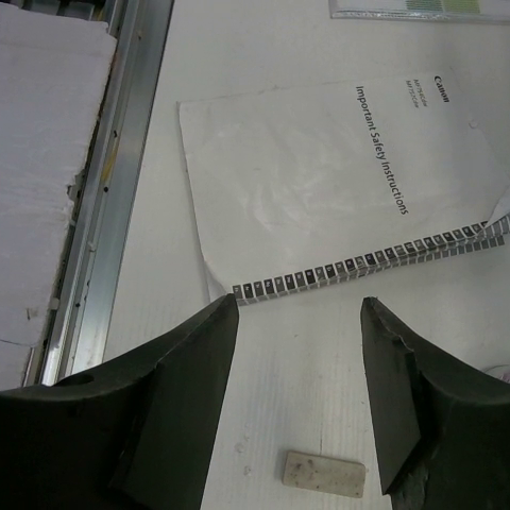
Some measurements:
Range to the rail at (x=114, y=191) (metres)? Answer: about 0.333 metres
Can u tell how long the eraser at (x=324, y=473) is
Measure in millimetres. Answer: about 55 millimetres
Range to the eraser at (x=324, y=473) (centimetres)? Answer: about 27.5 centimetres
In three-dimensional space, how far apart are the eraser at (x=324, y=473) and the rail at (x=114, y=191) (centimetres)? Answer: about 26.5 centimetres
